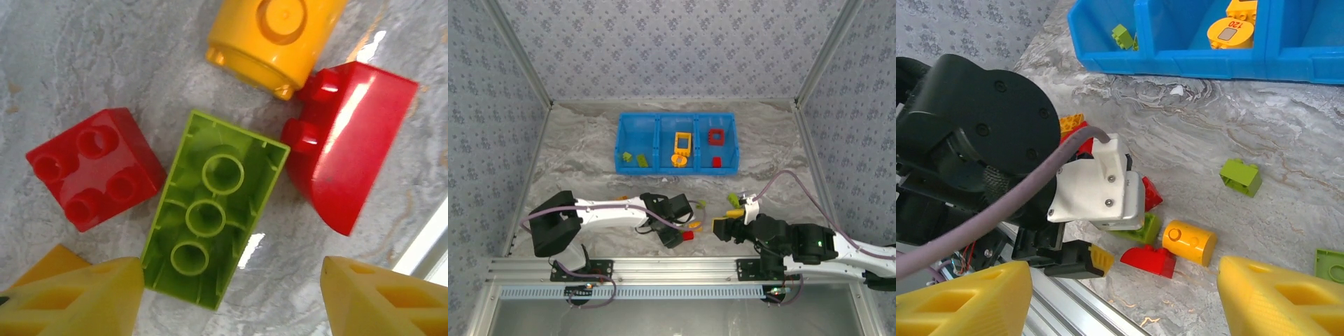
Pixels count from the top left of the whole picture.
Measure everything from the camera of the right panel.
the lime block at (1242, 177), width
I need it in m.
0.042 m

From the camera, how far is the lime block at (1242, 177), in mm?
260 mm

